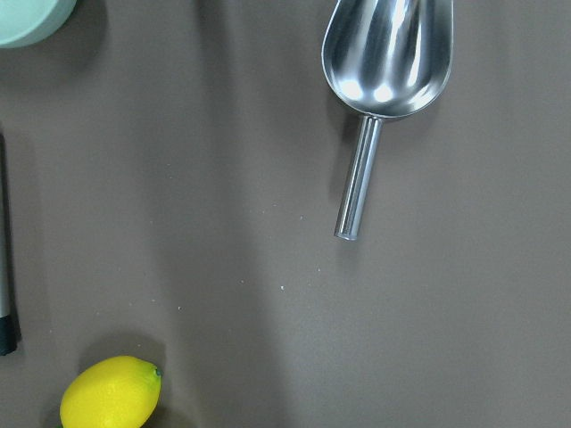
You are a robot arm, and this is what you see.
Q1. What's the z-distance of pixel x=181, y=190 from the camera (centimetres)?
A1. around 37.5 centimetres

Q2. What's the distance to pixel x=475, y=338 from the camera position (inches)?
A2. around 14.8 inches

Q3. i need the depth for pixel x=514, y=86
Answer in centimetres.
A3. around 35.5 centimetres

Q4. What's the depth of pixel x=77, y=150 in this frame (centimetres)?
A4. around 37.6 centimetres

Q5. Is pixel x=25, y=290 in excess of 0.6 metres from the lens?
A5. no

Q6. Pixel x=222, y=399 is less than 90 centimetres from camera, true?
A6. yes

